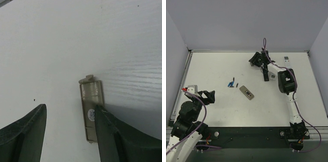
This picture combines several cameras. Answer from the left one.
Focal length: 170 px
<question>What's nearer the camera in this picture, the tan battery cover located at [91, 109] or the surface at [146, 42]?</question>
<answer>the surface at [146, 42]</answer>
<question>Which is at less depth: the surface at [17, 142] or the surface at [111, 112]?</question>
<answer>the surface at [17, 142]</answer>
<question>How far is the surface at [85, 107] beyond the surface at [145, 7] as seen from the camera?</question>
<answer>about 3.6 centimeters</answer>
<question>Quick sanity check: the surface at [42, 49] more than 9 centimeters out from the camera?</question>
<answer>yes</answer>
